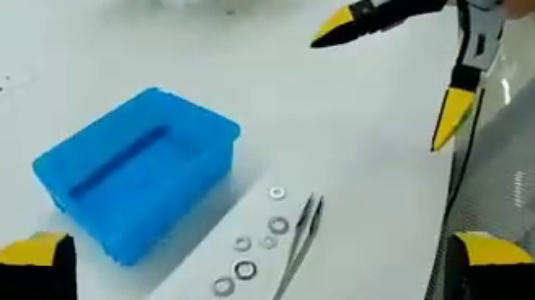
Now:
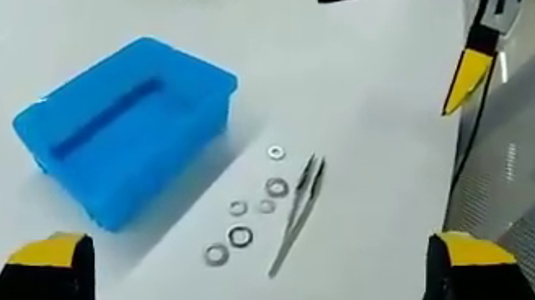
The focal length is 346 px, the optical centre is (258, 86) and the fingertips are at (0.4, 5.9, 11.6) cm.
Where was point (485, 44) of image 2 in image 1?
[467, 82]
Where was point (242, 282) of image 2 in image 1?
out of view
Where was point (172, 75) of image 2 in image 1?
[179, 123]
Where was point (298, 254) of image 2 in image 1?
[298, 286]
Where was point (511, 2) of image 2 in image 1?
[491, 41]
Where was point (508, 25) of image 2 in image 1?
[488, 62]
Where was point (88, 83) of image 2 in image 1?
[102, 130]
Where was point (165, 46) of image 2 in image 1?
[172, 96]
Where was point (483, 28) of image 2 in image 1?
[465, 67]
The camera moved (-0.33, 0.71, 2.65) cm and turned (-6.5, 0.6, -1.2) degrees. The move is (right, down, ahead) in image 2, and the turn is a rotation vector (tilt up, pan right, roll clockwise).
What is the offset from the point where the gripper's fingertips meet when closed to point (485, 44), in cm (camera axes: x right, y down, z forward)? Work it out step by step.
Same point in image 1: (467, 82)
Lens distortion: too large to triangulate
Estimated depth: about 22.1 cm
Right of the camera: about 17.2 cm
Down from the camera: about -3.1 cm
Offset = (right, down, depth) - fingertips = (17.2, -3.1, 22.1) - (0.4, 5.9, 11.6) = (16.8, -9.0, 10.5) cm
Between the fingers? no
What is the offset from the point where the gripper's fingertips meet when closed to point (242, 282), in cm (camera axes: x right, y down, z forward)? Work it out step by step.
Same point in image 1: out of view, so can't triangulate
Estimated depth: about 21.1 cm
Right of the camera: about -1.1 cm
Down from the camera: about 13.6 cm
Offset = (right, down, depth) - fingertips = (-1.1, 13.6, 21.1) - (0.4, 5.9, 11.6) = (-1.5, 7.7, 9.5) cm
Between the fingers? no
